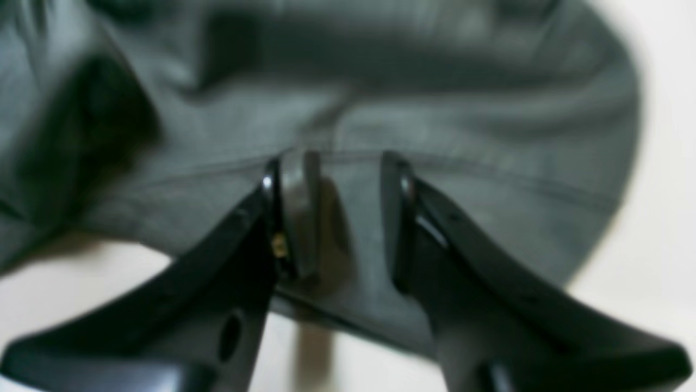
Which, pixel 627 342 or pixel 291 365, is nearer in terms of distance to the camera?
pixel 627 342

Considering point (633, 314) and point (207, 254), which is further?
point (633, 314)

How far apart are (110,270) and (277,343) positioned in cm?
7.5

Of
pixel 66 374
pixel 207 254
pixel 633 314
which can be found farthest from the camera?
pixel 633 314

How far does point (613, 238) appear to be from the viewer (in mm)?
108

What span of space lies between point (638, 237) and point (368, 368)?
4.29 inches

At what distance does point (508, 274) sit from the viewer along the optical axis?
61 millimetres

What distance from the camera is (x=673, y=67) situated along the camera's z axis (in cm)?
11.5

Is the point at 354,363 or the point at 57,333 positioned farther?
the point at 354,363

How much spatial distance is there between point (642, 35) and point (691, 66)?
22mm

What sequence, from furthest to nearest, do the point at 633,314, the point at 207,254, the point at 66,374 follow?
the point at 633,314, the point at 207,254, the point at 66,374

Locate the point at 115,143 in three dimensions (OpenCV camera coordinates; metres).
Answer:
(-0.102, -0.023, 0.129)

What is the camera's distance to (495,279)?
5.9 centimetres

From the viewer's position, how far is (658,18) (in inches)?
4.70

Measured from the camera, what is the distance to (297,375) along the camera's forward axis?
0.112 metres

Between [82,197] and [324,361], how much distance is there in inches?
4.86

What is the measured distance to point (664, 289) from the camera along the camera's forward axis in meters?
0.100

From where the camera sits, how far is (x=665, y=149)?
11.1 centimetres

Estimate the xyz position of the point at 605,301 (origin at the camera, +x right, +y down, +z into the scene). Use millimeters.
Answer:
(90, 37, 104)

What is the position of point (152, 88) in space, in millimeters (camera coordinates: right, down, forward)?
(-86, -48, 131)

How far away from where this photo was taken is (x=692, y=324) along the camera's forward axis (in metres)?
0.096

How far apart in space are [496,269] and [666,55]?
0.132m
